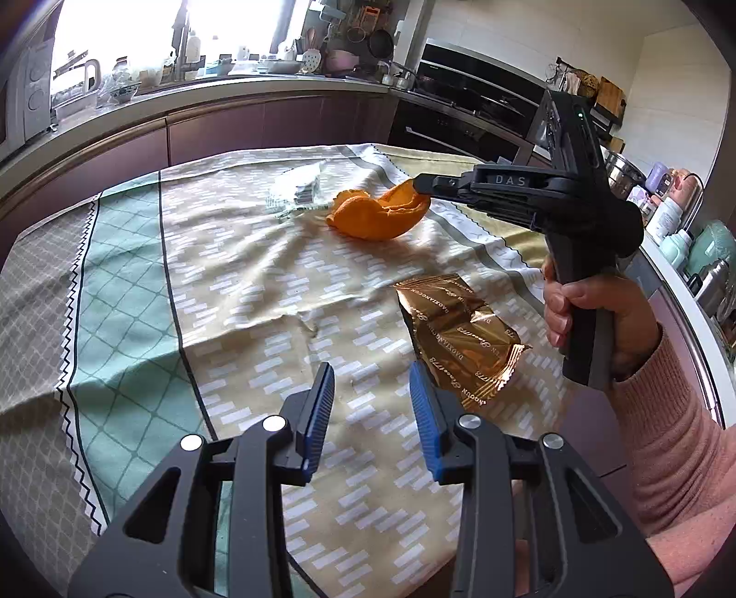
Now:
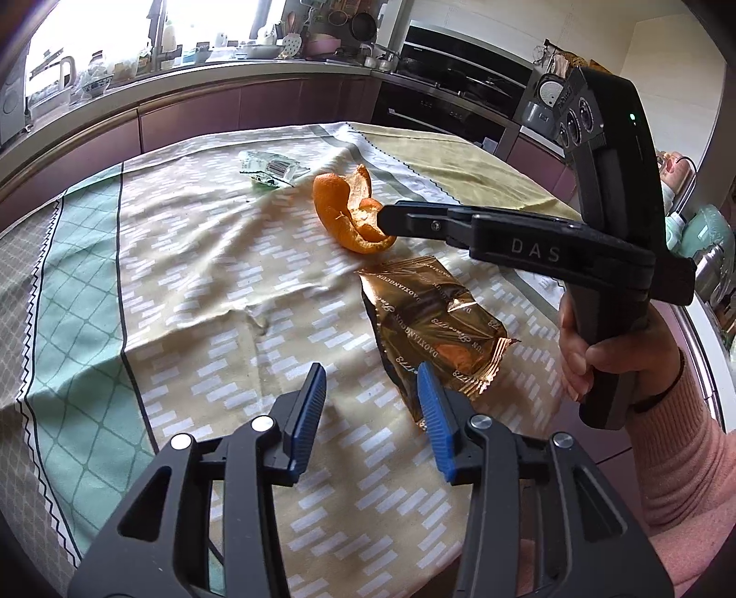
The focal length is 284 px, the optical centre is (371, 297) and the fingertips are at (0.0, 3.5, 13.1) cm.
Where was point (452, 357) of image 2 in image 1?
[475, 359]
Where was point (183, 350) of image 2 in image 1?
[240, 348]
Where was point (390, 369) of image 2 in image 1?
[424, 369]
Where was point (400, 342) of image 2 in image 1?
[433, 345]
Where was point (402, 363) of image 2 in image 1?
[435, 363]
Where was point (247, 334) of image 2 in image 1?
[300, 336]
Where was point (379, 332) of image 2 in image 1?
[415, 337]
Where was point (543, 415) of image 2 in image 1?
[552, 414]
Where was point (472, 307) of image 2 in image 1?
[491, 318]
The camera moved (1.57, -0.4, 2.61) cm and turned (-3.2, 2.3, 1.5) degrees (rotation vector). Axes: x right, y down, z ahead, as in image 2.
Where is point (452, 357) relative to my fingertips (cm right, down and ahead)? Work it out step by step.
Same point in image 1: (475, 359)
Lens distortion: too large to triangulate
Depth: about 14.3 cm
Right of the camera: about 4.3 cm
Down from the camera: about 3.1 cm
From the fingertips = (right, down, depth) - fingertips = (4.3, 3.1, 14.3) - (0.0, 3.5, 13.1) = (4.3, -0.4, 1.2) cm
Between the fingers? maybe
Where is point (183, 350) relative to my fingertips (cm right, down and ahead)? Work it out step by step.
Same point in image 1: (240, 348)
Lens distortion: too large to triangulate
Depth: about 11.7 cm
Right of the camera: about -9.3 cm
Down from the camera: about 2.6 cm
From the fingertips = (right, down, depth) - fingertips = (-9.3, 2.6, 11.7) - (0.0, 3.5, 13.1) = (-9.3, -0.9, -1.4) cm
Between the fingers? no
